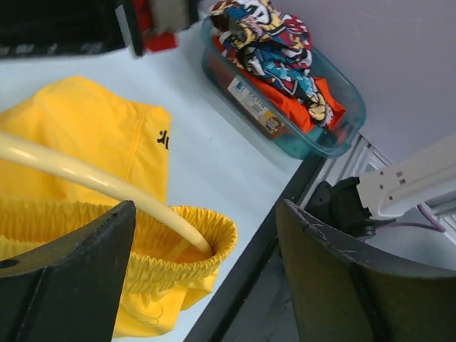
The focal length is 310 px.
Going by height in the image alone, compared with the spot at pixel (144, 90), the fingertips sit lower.
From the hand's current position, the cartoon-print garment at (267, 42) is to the right.
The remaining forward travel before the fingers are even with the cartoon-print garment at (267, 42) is 403 millimetres.
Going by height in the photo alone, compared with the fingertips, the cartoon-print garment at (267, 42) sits higher.
